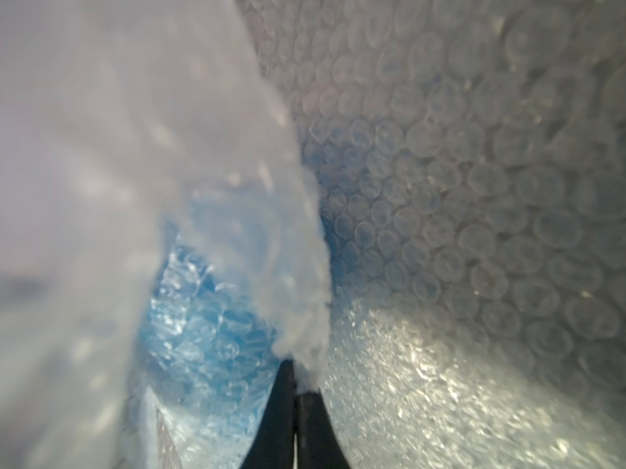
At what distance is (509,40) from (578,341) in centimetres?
7.4

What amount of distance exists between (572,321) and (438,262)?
3.4cm

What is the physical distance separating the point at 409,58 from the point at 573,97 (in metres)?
0.040

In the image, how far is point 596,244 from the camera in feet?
0.222

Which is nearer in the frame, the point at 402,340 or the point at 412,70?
the point at 412,70

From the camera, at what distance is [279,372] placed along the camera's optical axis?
8.6cm

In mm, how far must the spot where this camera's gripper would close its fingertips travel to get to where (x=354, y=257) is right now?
52

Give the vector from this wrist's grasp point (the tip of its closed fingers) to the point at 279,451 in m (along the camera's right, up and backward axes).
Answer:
(0.000, 0.004, 0.037)

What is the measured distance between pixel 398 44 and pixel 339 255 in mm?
78

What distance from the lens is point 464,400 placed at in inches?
4.12

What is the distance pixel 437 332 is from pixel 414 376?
27 millimetres

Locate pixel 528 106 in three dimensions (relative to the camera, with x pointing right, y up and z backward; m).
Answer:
(0.052, 0.029, -0.067)

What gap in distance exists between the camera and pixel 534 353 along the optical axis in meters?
0.084

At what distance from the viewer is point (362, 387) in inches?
5.67

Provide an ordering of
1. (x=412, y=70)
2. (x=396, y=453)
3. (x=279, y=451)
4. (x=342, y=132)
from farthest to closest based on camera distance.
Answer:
(x=396, y=453) > (x=342, y=132) > (x=412, y=70) > (x=279, y=451)

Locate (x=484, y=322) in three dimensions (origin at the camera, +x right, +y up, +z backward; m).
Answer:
(0.055, -0.026, -0.091)

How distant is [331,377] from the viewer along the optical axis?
0.527 feet

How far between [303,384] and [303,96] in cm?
9.9

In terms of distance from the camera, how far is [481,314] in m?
0.091

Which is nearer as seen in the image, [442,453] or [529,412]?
[529,412]

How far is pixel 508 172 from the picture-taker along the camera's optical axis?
0.243 ft

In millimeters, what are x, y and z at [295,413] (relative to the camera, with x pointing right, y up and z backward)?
(-5, -44, -71)

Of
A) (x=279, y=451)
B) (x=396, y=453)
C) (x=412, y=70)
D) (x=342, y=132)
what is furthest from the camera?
(x=396, y=453)

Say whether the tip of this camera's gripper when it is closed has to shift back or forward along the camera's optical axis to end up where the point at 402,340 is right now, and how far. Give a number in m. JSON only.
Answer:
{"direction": "forward", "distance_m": 0.020}

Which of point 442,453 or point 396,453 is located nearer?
point 442,453

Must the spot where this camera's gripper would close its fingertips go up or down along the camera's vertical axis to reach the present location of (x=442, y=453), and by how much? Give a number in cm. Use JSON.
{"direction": "down", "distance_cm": 3.8}

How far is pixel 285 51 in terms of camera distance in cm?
10.8
